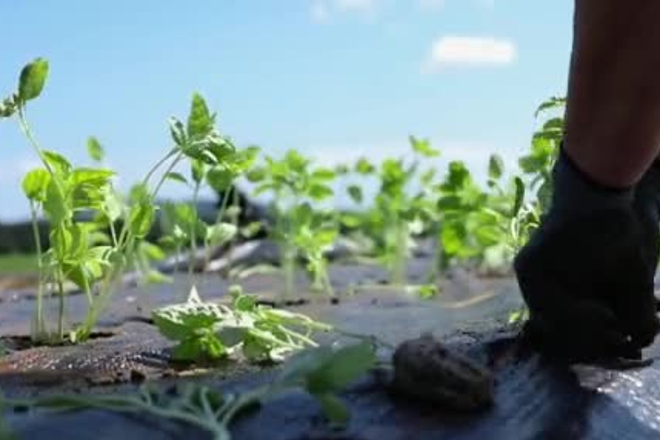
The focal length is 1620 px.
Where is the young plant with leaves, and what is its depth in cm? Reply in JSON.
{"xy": [231, 408], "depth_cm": 83.2}
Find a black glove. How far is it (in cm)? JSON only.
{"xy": [588, 274], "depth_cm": 103.3}
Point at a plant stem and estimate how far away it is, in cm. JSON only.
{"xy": [122, 254], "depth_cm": 124.6}
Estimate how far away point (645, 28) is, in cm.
92.4
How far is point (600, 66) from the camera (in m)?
0.947
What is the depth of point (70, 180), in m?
1.167
